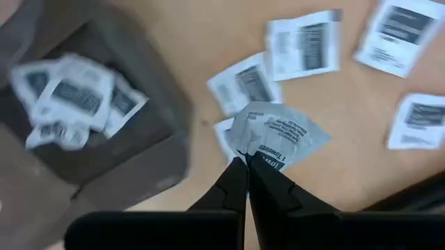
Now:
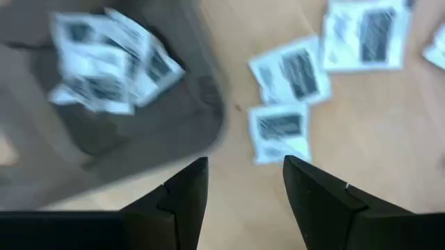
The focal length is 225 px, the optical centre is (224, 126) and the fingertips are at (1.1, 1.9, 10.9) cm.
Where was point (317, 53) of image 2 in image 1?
[266, 68]
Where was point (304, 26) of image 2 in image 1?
[253, 46]
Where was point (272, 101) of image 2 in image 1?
[233, 113]
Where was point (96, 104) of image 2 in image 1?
[68, 141]
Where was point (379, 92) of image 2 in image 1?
[324, 92]
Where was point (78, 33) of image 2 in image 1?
[38, 82]
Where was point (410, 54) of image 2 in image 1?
[344, 58]
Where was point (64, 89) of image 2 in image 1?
[36, 135]
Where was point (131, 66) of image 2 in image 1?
[93, 104]
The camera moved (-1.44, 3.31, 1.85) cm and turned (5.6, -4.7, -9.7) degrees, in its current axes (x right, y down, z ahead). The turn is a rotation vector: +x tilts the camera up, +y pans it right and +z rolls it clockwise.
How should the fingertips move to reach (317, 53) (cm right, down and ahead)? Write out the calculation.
Same point in image 1: (266, 68)
Lens distortion: small
With the camera's turn undone = (266, 68) rotated by (-5.6, 4.7, 9.7) degrees = (292, 99)
Disparity in y = 99 - 53 = 46 px
Pixels from centre = 99 - 126 = -27 px
Depth = (focal length * move down - pixels from centre * move ahead) / disparity = (225 * 3.31 - (-27) * 1.85) / 46 = (744.75 - (-49.95)) / 46 = 794.7 / 46 = 17.3 cm
Right of the camera = (x - centre x) * depth / focal length = (317 - 224) * 17.3 / 225 = 7.2 cm
Down from the camera = (y - centre y) * depth / focal length = (53 - 126) * 17.3 / 225 = -5.6 cm
Offset = (right, down, depth) - fingertips = (7.2, -5.6, 17.3) - (1.1, 1.9, 10.9) = (6.1, -7.5, 6.4) cm
Between the fingers? no
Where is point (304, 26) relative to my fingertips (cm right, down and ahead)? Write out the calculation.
Same point in image 1: (253, 46)
Lens distortion: small
With the camera's turn undone = (253, 46) rotated by (-5.6, 4.7, 9.7) degrees = (282, 76)
Disparity in y = 76 - 26 = 50 px
Pixels from centre = 76 - 126 = -50 px
Depth = (focal length * move down - pixels from centre * move ahead) / disparity = (225 * 3.31 - (-50) * 1.85) / 50 = (744.75 - (-92.5)) / 50 = 837.25 / 50 = 16.7 cm
Right of the camera = (x - centre x) * depth / focal length = (304 - 224) * 16.7 / 225 = 5.9 cm
Down from the camera = (y - centre y) * depth / focal length = (26 - 126) * 16.7 / 225 = -7.4 cm
Offset = (right, down, depth) - fingertips = (5.9, -7.4, 16.7) - (1.1, 1.9, 10.9) = (4.8, -9.3, 5.8) cm
Between the fingers? no
